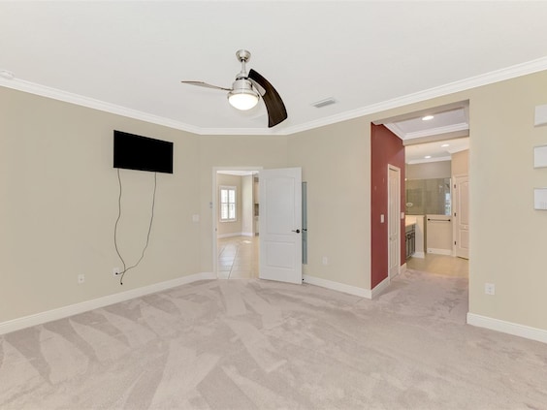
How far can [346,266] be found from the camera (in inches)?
167

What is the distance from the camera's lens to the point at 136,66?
8.65 ft

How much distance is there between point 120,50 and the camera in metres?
2.36

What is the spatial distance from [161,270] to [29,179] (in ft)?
7.09

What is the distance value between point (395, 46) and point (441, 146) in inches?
193

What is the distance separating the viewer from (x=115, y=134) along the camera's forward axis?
370 centimetres

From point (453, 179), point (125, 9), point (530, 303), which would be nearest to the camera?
point (125, 9)

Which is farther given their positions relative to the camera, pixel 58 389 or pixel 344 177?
pixel 344 177

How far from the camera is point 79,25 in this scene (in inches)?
79.3

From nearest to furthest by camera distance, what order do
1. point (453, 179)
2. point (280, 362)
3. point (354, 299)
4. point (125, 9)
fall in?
point (125, 9) < point (280, 362) < point (354, 299) < point (453, 179)

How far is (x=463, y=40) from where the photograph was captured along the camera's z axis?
2.35 meters

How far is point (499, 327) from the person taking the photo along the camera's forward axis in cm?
297

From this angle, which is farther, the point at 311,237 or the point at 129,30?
the point at 311,237

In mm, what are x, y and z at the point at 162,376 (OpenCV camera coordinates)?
(-912, 1404, 2126)

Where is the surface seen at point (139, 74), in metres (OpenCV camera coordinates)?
(-1.45, -1.41, 2.80)

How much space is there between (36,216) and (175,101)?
2211 mm

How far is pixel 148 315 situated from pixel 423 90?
14.6ft

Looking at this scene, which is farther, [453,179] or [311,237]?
[453,179]

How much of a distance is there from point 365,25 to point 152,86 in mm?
2392

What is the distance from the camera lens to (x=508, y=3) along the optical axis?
1948 millimetres

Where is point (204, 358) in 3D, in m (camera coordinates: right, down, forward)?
(-0.64, 1.40, 2.39)

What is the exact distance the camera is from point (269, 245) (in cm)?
493

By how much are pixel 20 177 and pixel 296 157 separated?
3.89 m
